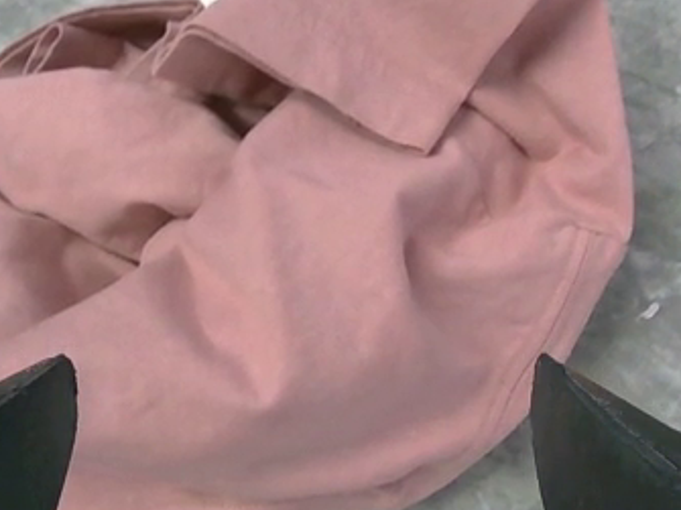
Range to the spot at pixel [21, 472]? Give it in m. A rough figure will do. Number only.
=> 0.12
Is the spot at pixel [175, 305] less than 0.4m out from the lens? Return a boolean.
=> true
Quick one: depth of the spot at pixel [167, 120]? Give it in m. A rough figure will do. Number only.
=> 0.29
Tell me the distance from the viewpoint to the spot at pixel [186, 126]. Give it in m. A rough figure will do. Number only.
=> 0.29
